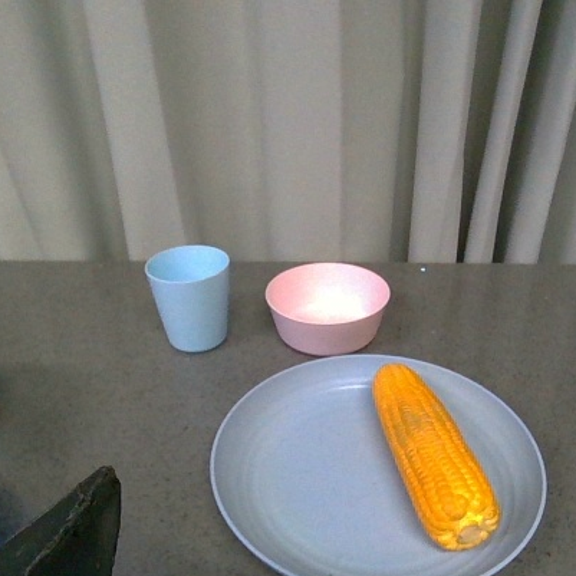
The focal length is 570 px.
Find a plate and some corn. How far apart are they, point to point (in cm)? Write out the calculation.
Plate: pixel (309, 491), depth ≈ 39.6 cm
Corn: pixel (448, 489), depth ≈ 33.9 cm
Offset in the image plane ≈ 8.4 cm
Depth offset = 39.6 - 33.9 = 5.7 cm
Straight-line distance = √(offset in the image plane² + depth offset²) = √(8.4² + 5.7²) = 10.2 cm
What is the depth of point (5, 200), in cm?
69.7
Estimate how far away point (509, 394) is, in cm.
49.3
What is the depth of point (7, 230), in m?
0.72
